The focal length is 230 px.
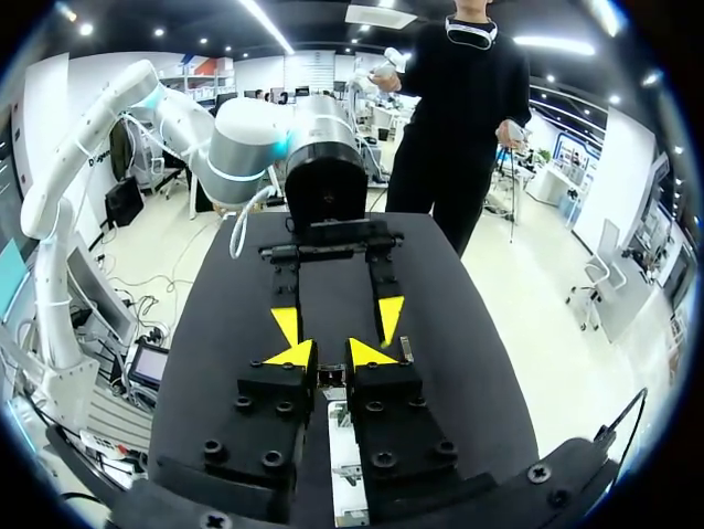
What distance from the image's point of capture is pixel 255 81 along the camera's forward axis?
3641mm

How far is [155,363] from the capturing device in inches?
23.99

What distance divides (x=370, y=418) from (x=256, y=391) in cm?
4.4

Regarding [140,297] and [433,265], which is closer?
[433,265]

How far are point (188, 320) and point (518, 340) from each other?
178.5 centimetres

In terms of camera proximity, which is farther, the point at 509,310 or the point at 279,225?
the point at 509,310

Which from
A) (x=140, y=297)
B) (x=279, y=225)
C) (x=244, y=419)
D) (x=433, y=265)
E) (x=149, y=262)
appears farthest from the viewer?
(x=149, y=262)

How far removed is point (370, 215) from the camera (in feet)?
2.297

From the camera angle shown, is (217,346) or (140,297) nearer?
(217,346)

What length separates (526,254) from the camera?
2007 mm

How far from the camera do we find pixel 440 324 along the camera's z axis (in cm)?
43.5

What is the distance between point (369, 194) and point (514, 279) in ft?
5.747

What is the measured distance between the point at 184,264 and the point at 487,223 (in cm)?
306.3

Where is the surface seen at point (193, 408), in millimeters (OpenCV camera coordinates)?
(-257, 243, 265)

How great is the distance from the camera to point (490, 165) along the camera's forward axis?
0.727m

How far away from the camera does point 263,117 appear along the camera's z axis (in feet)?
0.787

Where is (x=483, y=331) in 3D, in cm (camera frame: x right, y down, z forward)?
(27.7, 14.2, 42.0)

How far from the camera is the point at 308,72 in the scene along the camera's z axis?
3.825 meters

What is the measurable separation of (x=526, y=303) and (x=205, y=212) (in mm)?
3161

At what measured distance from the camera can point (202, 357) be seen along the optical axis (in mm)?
338

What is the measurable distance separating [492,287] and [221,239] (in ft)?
6.030

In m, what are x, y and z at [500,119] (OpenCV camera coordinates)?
(0.544, -0.510, 0.591)

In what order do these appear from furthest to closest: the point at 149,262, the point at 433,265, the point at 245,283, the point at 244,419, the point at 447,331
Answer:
the point at 149,262 > the point at 433,265 > the point at 245,283 > the point at 447,331 > the point at 244,419
